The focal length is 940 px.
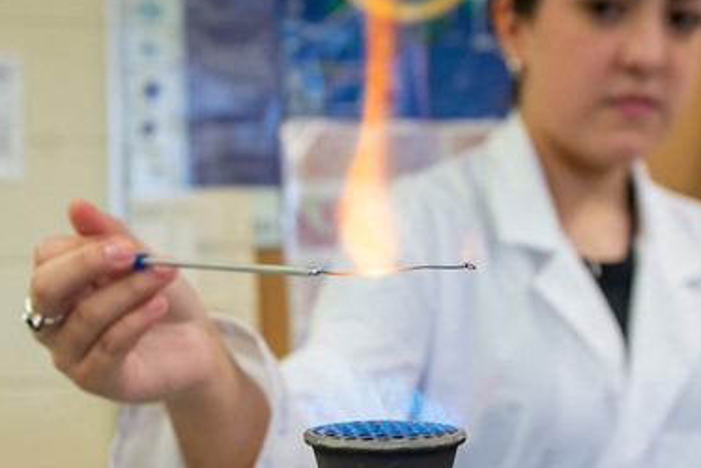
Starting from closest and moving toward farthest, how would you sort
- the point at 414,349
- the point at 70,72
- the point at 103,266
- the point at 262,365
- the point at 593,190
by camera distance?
1. the point at 103,266
2. the point at 262,365
3. the point at 414,349
4. the point at 593,190
5. the point at 70,72

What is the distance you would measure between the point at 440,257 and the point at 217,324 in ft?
1.87

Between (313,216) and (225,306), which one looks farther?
(313,216)

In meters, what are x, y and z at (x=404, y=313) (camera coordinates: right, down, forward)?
(0.07, 0.10, 1.13)

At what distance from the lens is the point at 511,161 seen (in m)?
1.35

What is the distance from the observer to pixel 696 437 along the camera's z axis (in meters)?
1.22

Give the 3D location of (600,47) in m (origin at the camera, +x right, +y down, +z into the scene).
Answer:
(0.33, -0.24, 1.25)

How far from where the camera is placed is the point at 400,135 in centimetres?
195

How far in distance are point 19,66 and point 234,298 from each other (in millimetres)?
612

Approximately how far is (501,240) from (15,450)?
31.9 inches

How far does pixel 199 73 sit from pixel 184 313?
1.20 meters

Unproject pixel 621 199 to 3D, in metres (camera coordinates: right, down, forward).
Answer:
(0.42, -0.05, 1.44)

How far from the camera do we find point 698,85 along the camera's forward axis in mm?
2137

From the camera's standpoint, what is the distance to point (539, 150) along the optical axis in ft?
4.51

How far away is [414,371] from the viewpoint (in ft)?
3.78

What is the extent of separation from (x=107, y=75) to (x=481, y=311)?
0.90 metres

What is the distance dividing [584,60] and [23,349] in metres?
0.81

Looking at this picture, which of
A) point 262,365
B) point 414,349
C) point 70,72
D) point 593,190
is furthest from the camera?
point 70,72

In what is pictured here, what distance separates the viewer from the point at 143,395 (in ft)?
2.13

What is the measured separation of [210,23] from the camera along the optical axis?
1.83 metres

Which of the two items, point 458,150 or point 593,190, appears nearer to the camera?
point 593,190

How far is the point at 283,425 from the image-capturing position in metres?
0.75
